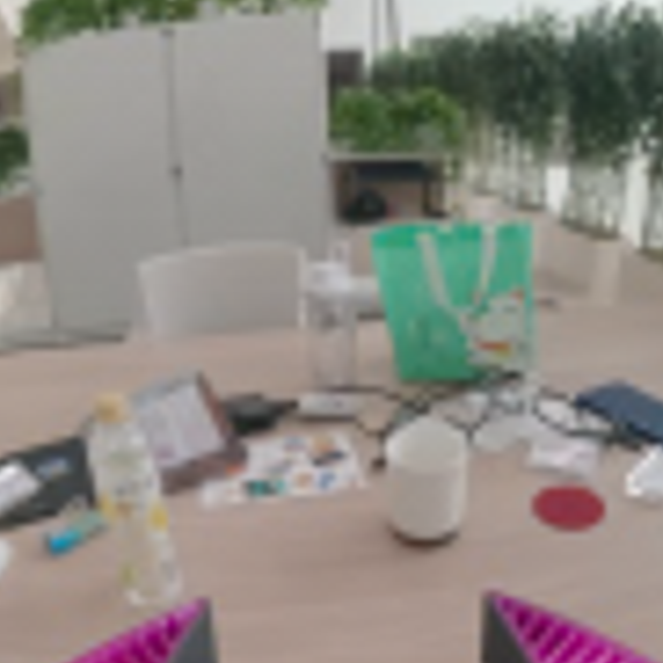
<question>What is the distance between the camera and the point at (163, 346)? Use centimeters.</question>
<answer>Close to 132 centimeters.</answer>
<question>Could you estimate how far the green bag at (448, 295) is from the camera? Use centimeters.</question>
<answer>The camera is 102 centimeters from the green bag at (448, 295).</answer>
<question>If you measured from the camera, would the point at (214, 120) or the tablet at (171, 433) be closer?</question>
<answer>The tablet at (171, 433).</answer>
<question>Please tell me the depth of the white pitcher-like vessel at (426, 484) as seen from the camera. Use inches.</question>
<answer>I'd estimate 25 inches.</answer>
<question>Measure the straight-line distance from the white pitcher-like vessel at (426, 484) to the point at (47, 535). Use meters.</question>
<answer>Approximately 0.44 meters.</answer>
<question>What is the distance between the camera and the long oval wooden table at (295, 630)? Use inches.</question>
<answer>It's about 22 inches away.</answer>
